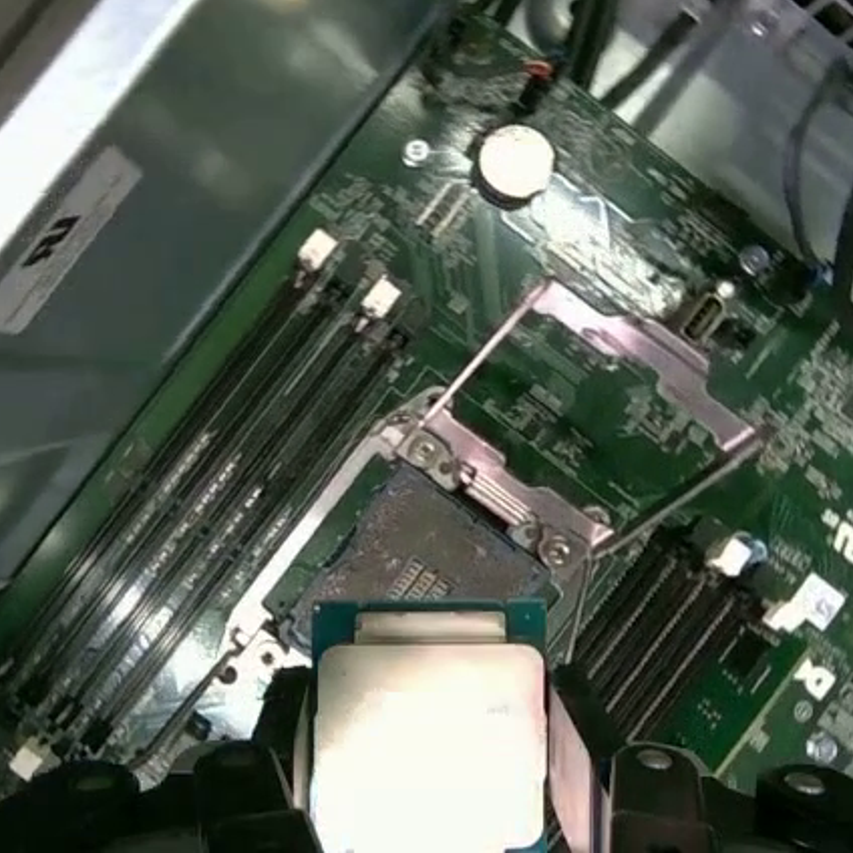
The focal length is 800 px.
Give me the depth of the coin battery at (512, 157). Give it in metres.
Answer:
0.219 m
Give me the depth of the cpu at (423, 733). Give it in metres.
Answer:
0.148 m
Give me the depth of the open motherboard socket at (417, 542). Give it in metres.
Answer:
0.220 m
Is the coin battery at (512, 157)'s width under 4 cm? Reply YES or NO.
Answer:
YES
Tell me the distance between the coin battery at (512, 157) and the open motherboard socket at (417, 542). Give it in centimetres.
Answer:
10.9 cm
